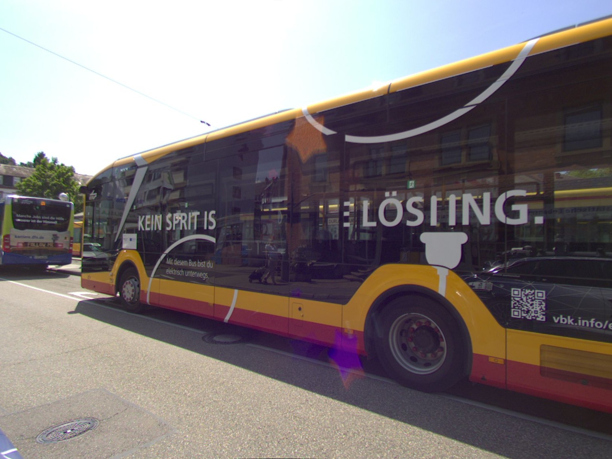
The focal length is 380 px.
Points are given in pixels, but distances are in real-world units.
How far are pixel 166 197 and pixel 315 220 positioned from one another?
284 centimetres

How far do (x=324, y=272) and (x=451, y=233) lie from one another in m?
1.48

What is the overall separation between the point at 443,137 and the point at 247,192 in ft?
17.1

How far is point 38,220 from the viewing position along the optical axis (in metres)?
14.8

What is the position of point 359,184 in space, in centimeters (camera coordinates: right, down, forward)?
(88, -72, 642)

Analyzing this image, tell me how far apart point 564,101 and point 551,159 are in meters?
1.95

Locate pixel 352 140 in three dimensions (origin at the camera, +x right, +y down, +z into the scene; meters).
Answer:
(0.52, -0.97, 4.32)

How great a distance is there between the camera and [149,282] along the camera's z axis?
22.8 feet

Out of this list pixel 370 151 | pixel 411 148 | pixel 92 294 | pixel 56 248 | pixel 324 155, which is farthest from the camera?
pixel 56 248

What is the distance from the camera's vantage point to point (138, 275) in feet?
24.7

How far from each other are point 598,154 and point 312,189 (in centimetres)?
431

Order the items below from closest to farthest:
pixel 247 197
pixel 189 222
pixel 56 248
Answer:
1. pixel 189 222
2. pixel 247 197
3. pixel 56 248

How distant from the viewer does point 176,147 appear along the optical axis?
6.67 m

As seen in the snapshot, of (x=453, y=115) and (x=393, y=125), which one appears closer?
(x=453, y=115)

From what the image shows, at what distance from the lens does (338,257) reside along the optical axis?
14.8 feet

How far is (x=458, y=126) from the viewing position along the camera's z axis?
3.74m

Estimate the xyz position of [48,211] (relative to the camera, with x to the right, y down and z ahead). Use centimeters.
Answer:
(-1076, -72, 1522)

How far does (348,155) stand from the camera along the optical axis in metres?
4.42

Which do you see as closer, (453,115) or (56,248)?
(453,115)

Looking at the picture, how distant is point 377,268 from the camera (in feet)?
13.4

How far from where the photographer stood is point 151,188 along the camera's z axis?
23.1ft

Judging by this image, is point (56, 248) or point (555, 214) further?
point (56, 248)

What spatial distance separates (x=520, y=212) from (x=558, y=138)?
6.87 ft
